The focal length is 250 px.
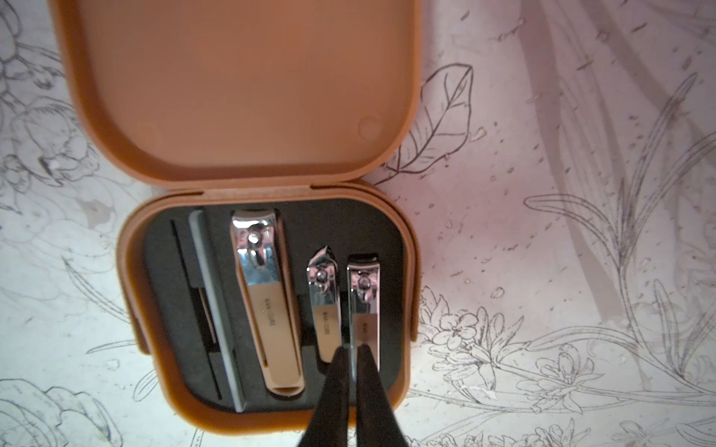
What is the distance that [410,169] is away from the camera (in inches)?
3.99

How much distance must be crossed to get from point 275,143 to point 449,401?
0.155 m

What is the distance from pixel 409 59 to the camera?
86mm

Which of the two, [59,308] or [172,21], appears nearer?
[172,21]

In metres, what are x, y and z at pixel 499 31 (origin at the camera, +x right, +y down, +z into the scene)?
(0.052, -0.061, 0.088)

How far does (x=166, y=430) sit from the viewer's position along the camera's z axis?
0.139 meters

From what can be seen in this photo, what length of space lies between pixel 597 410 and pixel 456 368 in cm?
9.4

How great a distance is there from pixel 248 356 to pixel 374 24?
0.130m

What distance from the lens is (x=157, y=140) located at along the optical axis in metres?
0.087

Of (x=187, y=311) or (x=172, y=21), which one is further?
(x=187, y=311)

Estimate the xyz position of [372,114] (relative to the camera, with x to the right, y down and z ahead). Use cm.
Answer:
(0.7, -3.5, 9.0)

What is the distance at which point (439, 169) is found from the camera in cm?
10.2

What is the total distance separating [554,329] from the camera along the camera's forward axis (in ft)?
0.419

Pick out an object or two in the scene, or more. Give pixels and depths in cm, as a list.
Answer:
- case lid (232, 77): 8.6 cm
- small clipper (364, 310): 10.0 cm

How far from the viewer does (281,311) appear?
9.8cm

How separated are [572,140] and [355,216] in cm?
9.2

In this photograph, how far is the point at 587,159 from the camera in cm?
10.3
